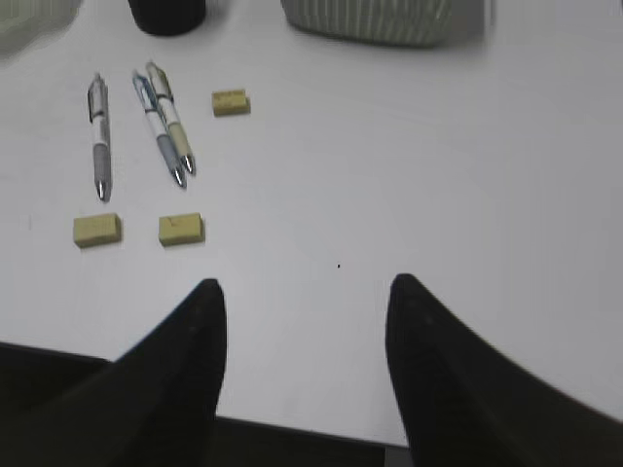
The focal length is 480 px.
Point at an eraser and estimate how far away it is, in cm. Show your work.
Location: (93, 231)
Edge pixels: (95, 216), (99, 244)
Apparent span = sqrt((99 - 95)^2 + (244 - 216)^2) = 28 px
Real span ≈ 2.2 cm
Distance from the camera = focal length * real span / apparent span = 480 * 2.2 / 28 = 37.7 cm
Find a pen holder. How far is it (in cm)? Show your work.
Location: (157, 17)
Edge pixels: (134, 17), (204, 17)
Apparent span = 204 - 134 = 70 px
Real span ≈ 6.8 cm
Distance from the camera = focal length * real span / apparent span = 480 * 6.8 / 70 = 46.6 cm
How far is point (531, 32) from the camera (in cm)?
49.7
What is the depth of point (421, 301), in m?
0.103
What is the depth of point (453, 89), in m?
0.455
